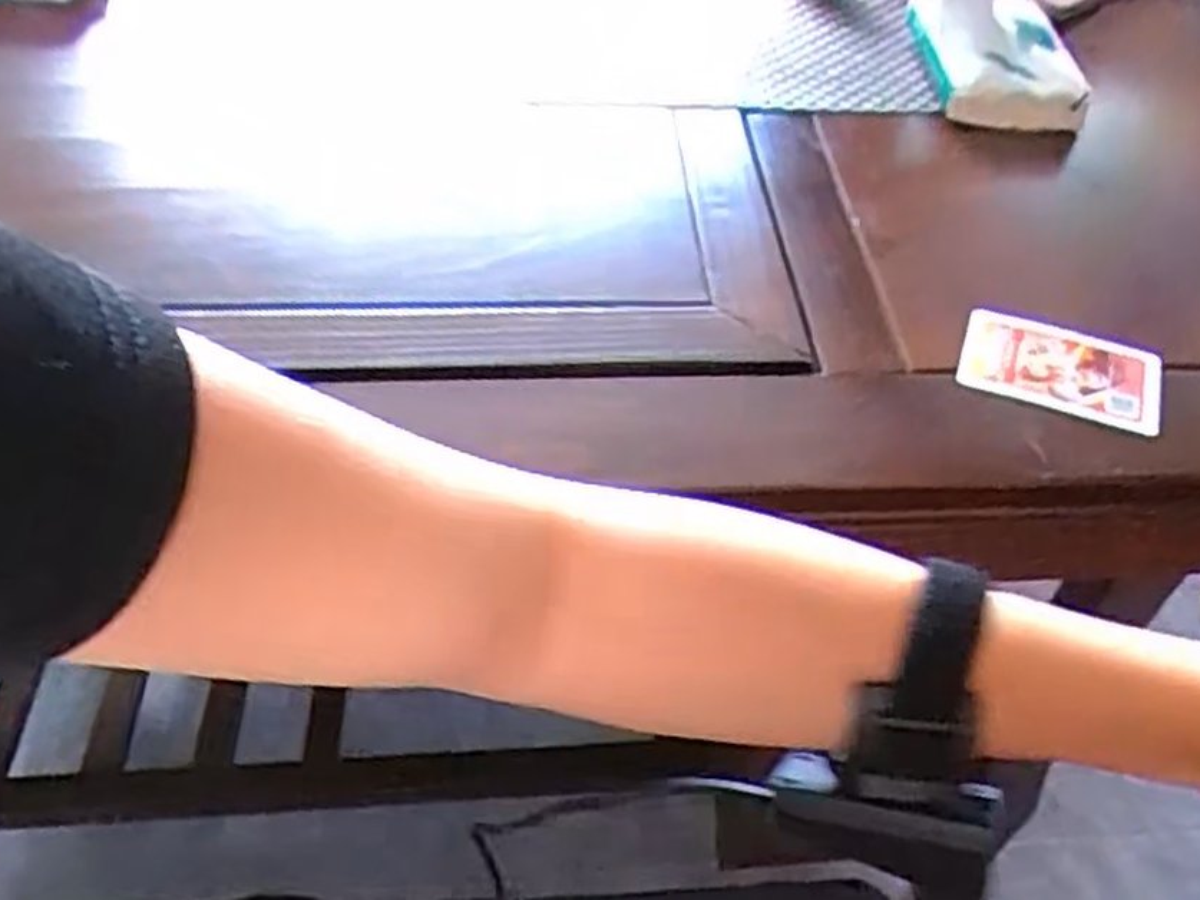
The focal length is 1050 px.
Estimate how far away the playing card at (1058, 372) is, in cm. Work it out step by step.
Opposite edges: (962, 343), (1161, 398)
Actual size: about 9.6 cm
Size in pixels = sqrt((1161 - 962)^2 + (398 - 343)^2) = 206 px
Distance from the camera = focal length * actual size / size in pixels = 1050 * 9.6 / 206 = 48.9 cm
